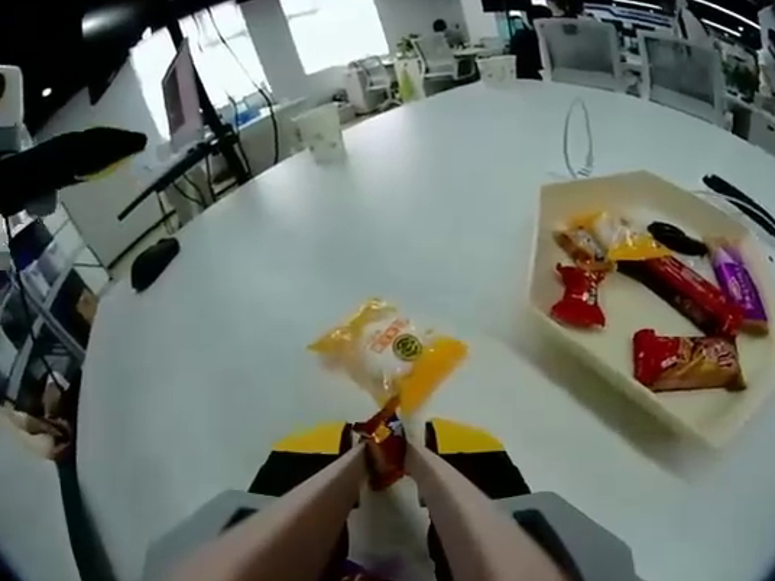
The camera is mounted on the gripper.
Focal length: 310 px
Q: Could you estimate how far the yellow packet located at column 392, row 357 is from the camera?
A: Maybe 14.3 cm.
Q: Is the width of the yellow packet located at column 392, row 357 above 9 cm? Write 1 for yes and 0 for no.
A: 0
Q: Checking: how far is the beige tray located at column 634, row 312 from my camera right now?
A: Somewhere near 13.0 cm.
